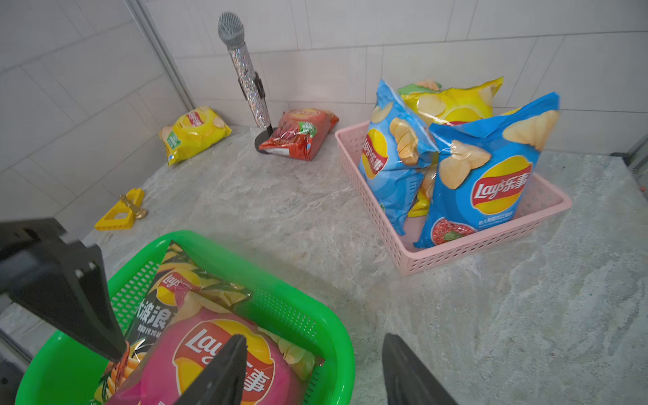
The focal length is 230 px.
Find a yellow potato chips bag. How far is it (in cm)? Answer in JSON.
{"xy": [199, 128], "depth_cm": 70.2}
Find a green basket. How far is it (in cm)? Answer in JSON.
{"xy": [66, 369], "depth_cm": 30.3}
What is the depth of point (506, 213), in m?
0.32
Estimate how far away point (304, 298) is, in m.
0.29
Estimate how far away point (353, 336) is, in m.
0.34
